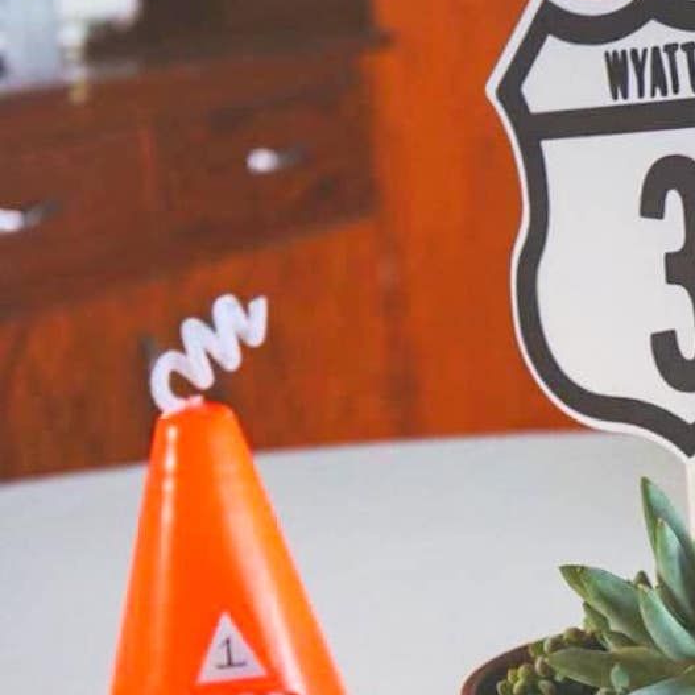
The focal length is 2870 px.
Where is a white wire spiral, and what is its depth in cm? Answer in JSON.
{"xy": [207, 348], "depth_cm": 94.5}
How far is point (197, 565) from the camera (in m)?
0.982
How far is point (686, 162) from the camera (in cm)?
84.3
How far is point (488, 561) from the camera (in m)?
1.297
